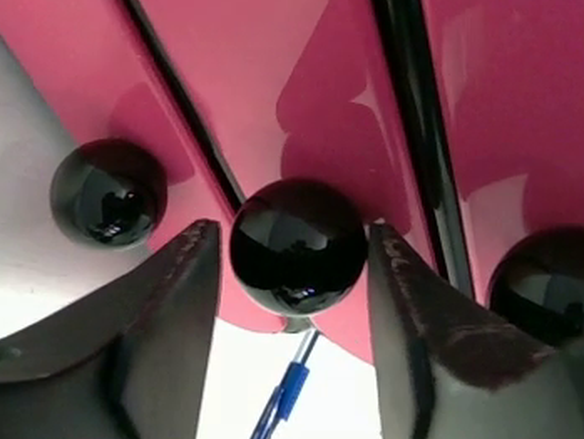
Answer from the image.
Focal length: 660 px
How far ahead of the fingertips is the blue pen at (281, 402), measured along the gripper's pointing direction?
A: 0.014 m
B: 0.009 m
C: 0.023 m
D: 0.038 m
D: 0.038 m
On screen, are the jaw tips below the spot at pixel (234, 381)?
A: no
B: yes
A: no
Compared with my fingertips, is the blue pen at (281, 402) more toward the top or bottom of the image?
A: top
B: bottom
B: bottom
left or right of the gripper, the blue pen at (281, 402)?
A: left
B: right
A: left
